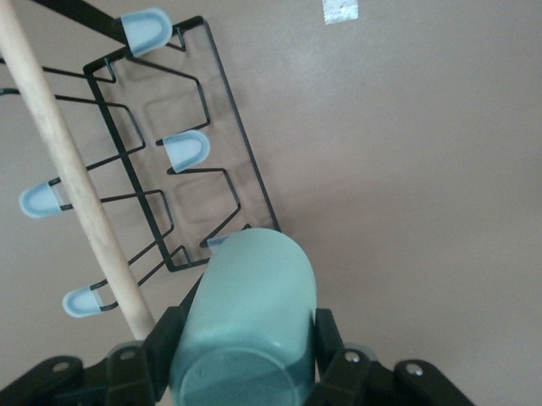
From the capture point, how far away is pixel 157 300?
1.274 feet

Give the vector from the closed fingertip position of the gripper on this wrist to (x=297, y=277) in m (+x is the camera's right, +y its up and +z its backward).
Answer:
(0.024, 0.021, -0.009)

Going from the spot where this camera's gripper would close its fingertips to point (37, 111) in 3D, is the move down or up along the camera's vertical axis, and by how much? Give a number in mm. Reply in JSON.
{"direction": "up", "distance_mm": 107}

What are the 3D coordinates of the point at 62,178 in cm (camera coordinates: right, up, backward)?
(-11.1, 1.3, -17.1)

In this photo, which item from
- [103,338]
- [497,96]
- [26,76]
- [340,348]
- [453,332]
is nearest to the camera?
[340,348]

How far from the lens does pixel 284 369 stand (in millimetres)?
122

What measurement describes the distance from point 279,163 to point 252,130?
4.2 centimetres

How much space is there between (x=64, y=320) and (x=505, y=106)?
0.55 meters

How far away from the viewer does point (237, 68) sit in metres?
0.32

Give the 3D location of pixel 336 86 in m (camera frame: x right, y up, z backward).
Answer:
(0.060, 0.112, -0.311)

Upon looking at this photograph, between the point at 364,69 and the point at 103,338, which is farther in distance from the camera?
the point at 103,338

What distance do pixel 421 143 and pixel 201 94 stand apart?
0.22 m

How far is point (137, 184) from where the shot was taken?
0.35 meters

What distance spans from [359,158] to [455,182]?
96 mm

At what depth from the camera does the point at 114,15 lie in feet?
1.05

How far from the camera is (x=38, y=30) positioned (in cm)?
32.9

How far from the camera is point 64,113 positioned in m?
0.35

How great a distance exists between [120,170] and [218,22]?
0.18 meters

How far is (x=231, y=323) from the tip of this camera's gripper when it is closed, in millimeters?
39

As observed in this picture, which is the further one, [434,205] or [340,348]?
[434,205]

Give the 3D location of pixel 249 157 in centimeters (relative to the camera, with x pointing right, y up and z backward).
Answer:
(-2.4, 4.8, -33.6)

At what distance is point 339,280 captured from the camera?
14.03 inches

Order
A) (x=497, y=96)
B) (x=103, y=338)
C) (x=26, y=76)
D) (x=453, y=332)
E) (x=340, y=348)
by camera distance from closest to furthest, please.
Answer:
1. (x=340, y=348)
2. (x=26, y=76)
3. (x=497, y=96)
4. (x=453, y=332)
5. (x=103, y=338)

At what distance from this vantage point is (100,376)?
4.28 inches

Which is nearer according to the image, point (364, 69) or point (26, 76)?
point (26, 76)

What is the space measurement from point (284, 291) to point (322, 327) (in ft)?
0.09

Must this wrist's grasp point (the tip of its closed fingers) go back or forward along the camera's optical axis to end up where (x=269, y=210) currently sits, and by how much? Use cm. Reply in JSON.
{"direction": "forward", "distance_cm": 17.9}
